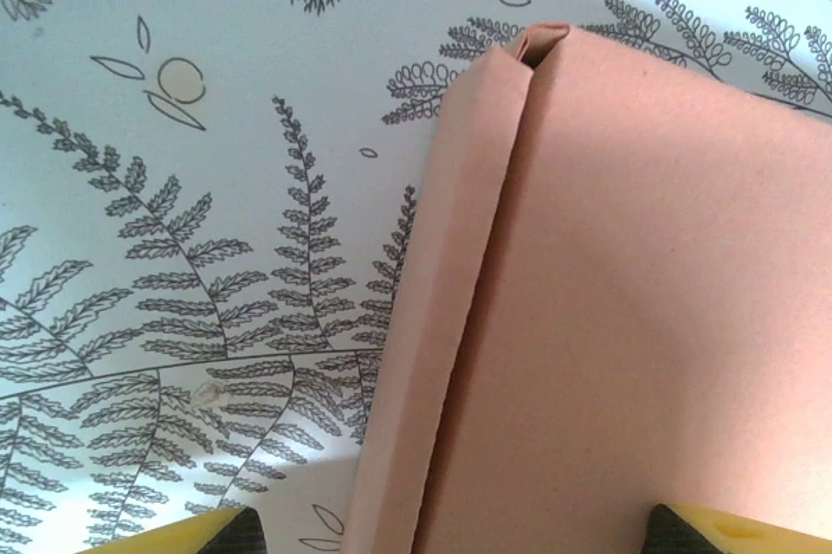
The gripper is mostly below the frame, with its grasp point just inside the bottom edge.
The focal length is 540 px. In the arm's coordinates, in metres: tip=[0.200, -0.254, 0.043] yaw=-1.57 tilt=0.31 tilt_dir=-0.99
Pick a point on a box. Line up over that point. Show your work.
Box: at (634, 333)
Where the gripper would land: (454, 532)
Error right in the picture ≈ 0.027 m
Error up in the picture ≈ 0.035 m
Picture right, in the arm's axes = (cos(yaw), sin(yaw)) = (cos(-1.57), sin(-1.57)) = (0.001, -1.000)
Picture up, in the arm's axes = (-sin(yaw), cos(yaw)) = (1.000, 0.001)
Move = error right * picture right + error up * picture up = 0.027 * (0.001, -1.000) + 0.035 * (1.000, 0.001) = (0.035, -0.027) m
New position = tip + move = (0.200, -0.254) + (0.035, -0.027) = (0.235, -0.281) m
Length of the move = sqrt(0.035^2 + (-0.027)^2) = 0.044 m
Lined up before moving (within 0.02 m)? 0.044 >= 0.02, so no
